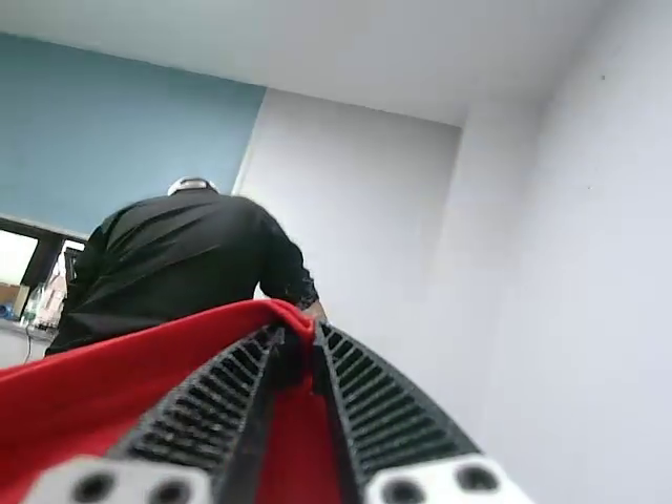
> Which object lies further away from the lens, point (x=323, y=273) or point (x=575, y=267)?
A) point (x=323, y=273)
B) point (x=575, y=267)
A
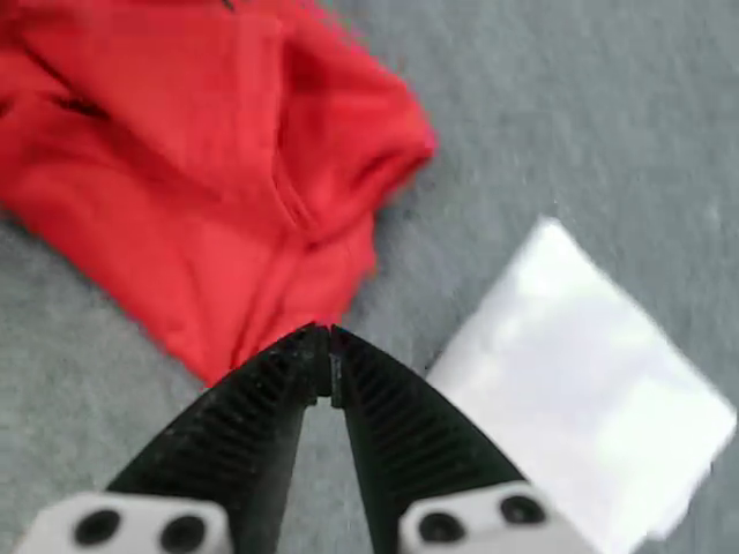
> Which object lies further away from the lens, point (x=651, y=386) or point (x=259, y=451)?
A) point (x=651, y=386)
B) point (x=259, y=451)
A
